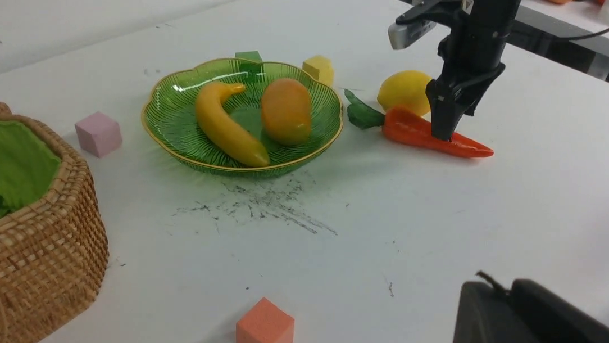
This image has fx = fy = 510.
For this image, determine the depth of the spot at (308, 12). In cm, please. 99.5 centimeters.
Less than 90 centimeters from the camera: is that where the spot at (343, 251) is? Yes.
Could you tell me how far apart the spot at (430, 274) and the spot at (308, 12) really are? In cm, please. 64.1 centimeters.
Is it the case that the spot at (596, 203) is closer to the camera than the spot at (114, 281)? No.
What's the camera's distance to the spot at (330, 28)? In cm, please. 94.6 centimeters.
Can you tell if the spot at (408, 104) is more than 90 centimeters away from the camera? No.
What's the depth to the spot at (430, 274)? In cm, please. 52.0 centimeters.
